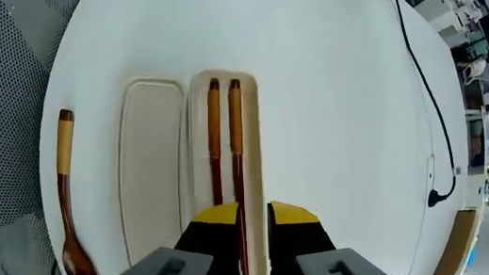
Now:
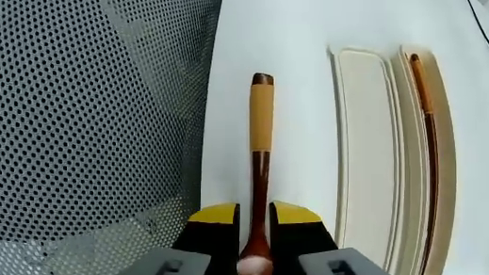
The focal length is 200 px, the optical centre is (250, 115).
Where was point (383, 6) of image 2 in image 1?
[225, 18]
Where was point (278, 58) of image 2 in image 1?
[81, 93]
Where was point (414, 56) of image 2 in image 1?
[234, 82]
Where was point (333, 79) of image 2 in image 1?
[118, 114]
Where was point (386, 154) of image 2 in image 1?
[165, 191]
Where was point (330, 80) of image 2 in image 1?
[115, 115]
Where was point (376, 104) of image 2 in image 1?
[158, 140]
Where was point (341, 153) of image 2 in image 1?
[117, 183]
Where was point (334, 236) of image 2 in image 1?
[122, 249]
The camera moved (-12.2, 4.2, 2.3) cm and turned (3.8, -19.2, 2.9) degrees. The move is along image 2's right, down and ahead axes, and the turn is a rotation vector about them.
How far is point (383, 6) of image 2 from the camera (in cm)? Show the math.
Same point in image 1: (225, 18)
Lens distortion: too large to triangulate
Depth by eye ~ 17.0 cm
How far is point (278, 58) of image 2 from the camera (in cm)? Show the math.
Same point in image 1: (81, 93)
Lens distortion: too large to triangulate
Depth by eye ~ 15.2 cm
